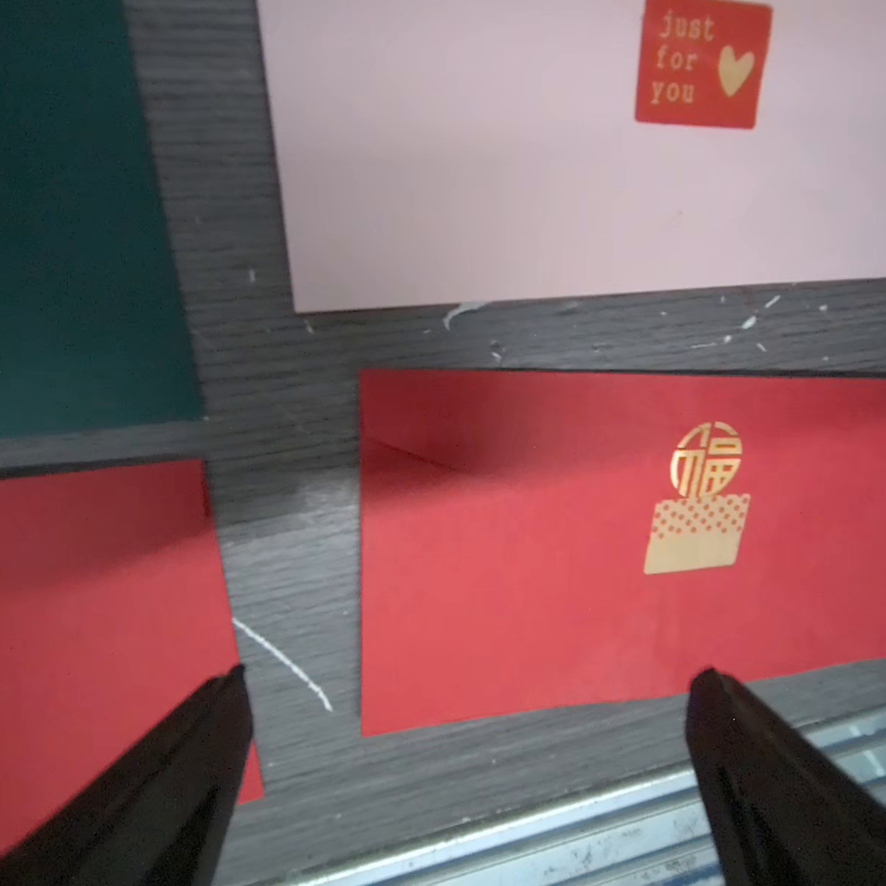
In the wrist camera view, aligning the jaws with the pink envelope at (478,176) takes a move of 0.2 inches to the right and 3.3 inches up.
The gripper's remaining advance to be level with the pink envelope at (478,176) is 2.8 inches.
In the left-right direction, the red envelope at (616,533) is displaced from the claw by 2.0 inches to the right.
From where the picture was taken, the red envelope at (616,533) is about 6.3 inches away.
